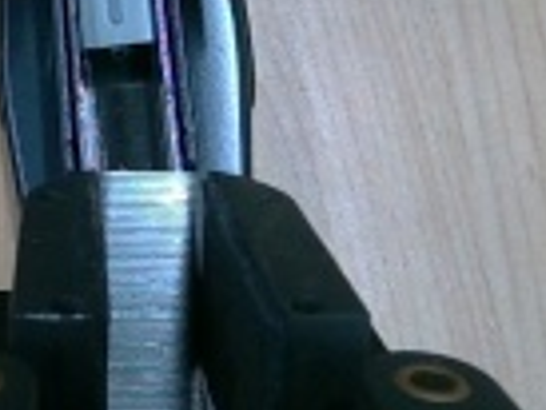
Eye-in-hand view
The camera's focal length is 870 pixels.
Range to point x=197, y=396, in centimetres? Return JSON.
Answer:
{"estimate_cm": 10}
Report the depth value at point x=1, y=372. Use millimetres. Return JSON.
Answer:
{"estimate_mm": 69}
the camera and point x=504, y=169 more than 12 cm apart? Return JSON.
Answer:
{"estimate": true}
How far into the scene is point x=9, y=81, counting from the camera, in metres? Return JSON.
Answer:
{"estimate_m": 0.17}
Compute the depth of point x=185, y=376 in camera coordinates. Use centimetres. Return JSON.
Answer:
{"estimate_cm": 10}
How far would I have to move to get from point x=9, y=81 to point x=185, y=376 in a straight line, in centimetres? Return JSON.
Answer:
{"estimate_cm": 9}
